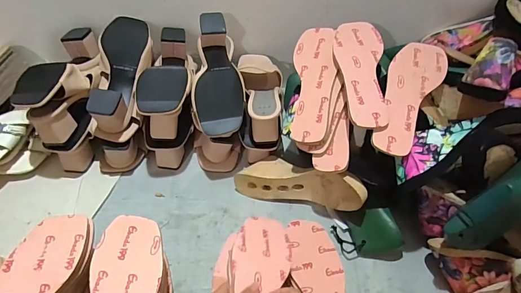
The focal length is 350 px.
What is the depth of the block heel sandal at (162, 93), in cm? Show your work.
Opposite edges: (170, 27), (163, 157)
Real size ≈ 24.6 cm
Size in pixels = √((170 - 163)² + (157 - 27)²) = 130 px
Depth = focal length · real size / size in pixels = 350 · 24.6 / 130 = 66.2 cm
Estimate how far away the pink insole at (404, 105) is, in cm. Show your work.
Opposite edges: (431, 44), (381, 151)
Real size ≈ 18.6 cm
Size in pixels = √((431 - 381)² + (151 - 44)²) = 118 px
Depth = focal length · real size / size in pixels = 350 · 18.6 / 118 = 55.2 cm
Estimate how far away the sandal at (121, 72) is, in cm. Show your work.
Opposite edges: (126, 16), (102, 138)
Real size ≈ 22.2 cm
Size in pixels = √((126 - 102)² + (138 - 16)²) = 124 px
Depth = focal length · real size / size in pixels = 350 · 22.2 / 124 = 62.7 cm
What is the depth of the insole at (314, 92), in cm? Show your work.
Opposite edges: (316, 28), (312, 143)
Real size ≈ 19.7 cm
Size in pixels = √((316 - 312)² + (143 - 28)²) = 115 px
Depth = focal length · real size / size in pixels = 350 · 19.7 / 115 = 60.0 cm
